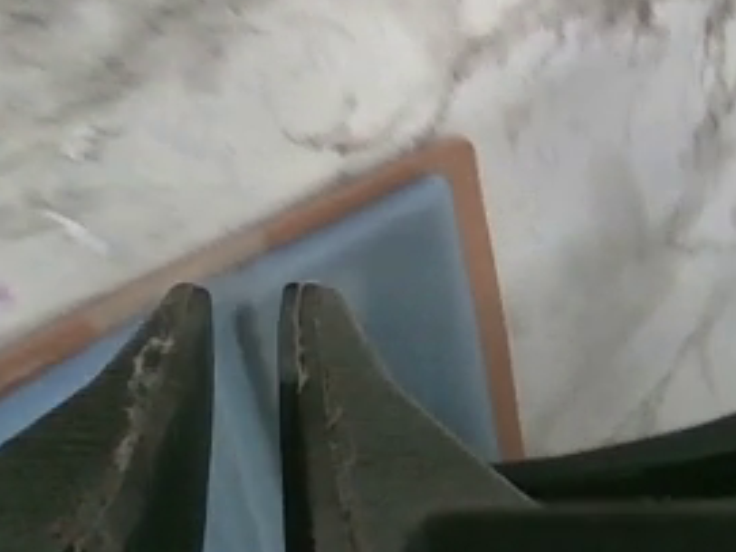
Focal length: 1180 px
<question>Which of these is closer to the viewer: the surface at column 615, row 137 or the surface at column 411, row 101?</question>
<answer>the surface at column 411, row 101</answer>
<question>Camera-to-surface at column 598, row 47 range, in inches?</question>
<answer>12.1 inches</answer>
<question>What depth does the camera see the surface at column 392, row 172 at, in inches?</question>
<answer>10.6 inches</answer>
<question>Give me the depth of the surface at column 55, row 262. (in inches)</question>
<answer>8.7 inches</answer>
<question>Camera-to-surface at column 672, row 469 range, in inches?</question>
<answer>9.2 inches</answer>
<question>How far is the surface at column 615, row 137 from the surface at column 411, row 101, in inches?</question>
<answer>2.9 inches</answer>
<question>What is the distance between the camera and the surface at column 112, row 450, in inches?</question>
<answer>3.6 inches</answer>
